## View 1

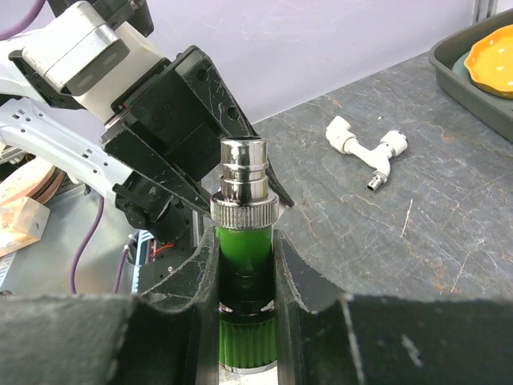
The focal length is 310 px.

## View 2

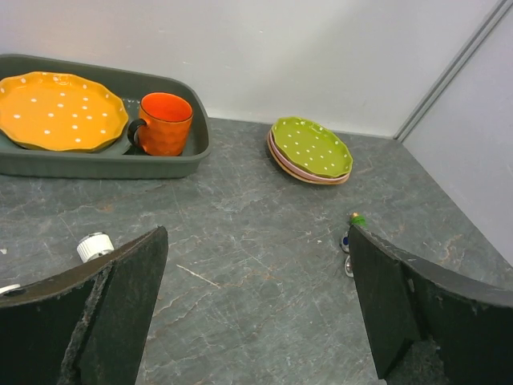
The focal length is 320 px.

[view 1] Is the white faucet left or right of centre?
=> right
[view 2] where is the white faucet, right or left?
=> left
